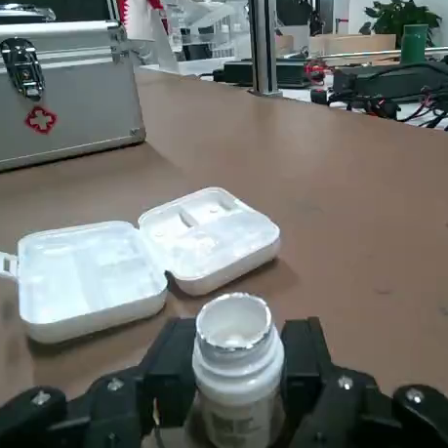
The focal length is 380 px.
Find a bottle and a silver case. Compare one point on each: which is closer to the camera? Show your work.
Bottle: pixel (239, 349), depth: about 11.2 cm
Silver case: pixel (83, 57), depth: about 45.2 cm
Depths: 11.2 < 45.2
Answer: bottle
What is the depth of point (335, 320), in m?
0.207
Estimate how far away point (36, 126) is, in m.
0.452
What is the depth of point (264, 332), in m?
0.116
